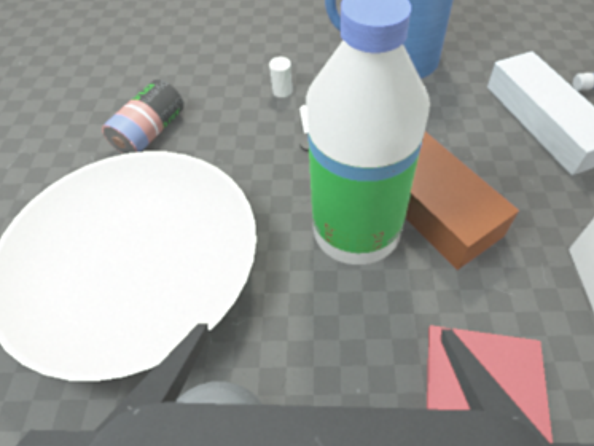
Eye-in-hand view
**Question:** I need to line up with the battery at pixel column 144, row 117. How far sideways?
**Answer:** left 0.144 m

**Question:** you're the gripper. is the block at pixel column 456, row 206 less than 0.09 m from your fingertips?
**Answer:** nope

**Question:** How far left or right should I steer the arm to line up with the cap at pixel column 281, row 77?
**Answer:** left 0.041 m

**Question:** gripper axis vs the bottle at pixel column 365, row 129: inside 0.05 m?
**Answer:** nope

**Question:** Quick check: fingertips to the key at pixel column 303, row 137, along the approach axis, how far?
**Answer:** about 0.238 m

**Question:** Looking at this wrist-camera photo, should the end effector go up or down to be pointed right at the battery at pixel column 144, row 117?
**Answer:** up

**Question:** What's the range from the camera to the bowl at pixel column 118, row 265?
**Answer:** about 0.315 m

